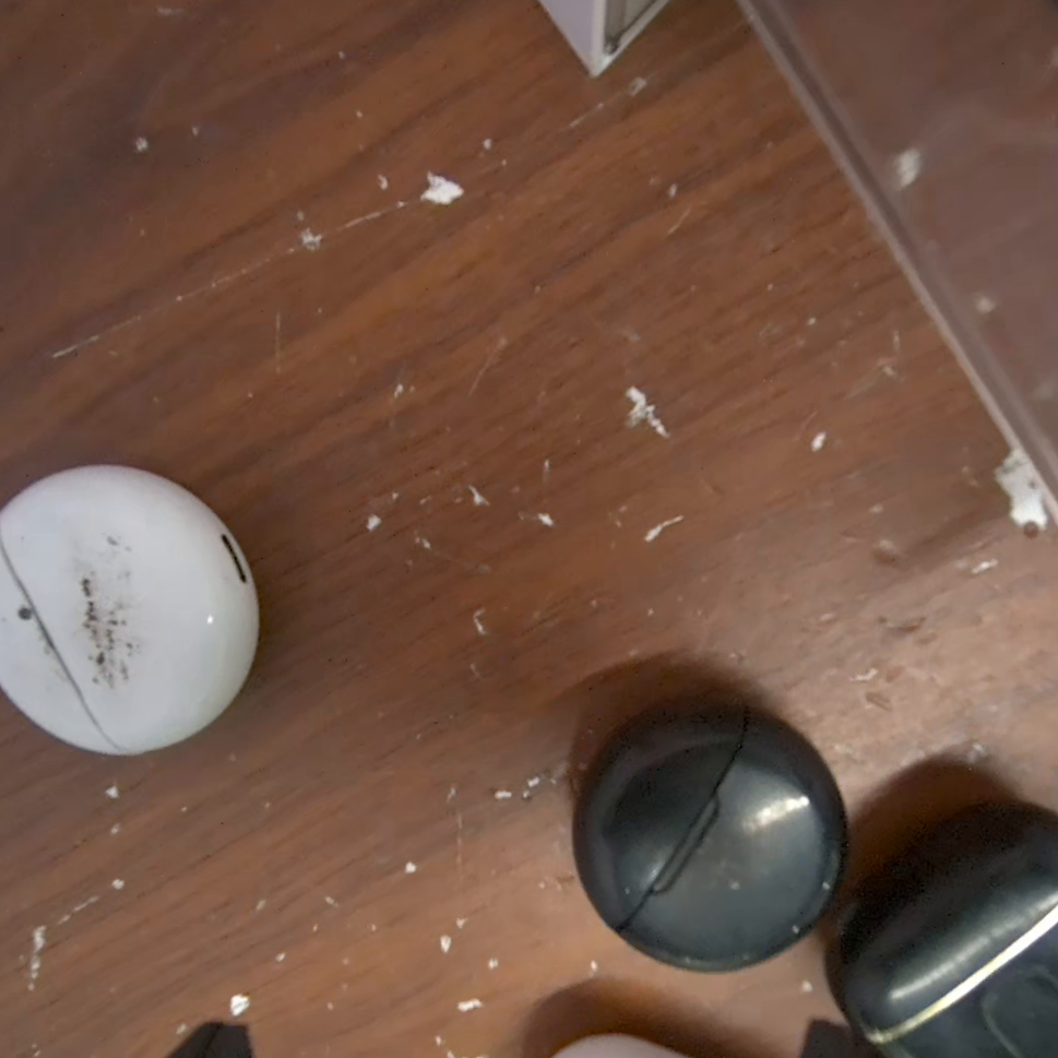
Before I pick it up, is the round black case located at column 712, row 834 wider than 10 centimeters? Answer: Nope
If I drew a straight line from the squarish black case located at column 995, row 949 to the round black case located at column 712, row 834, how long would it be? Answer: Approximately 5.4 centimeters
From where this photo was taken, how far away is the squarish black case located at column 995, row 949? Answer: Approximately 13.0 centimeters
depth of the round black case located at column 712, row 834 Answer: Approximately 12.8 centimeters
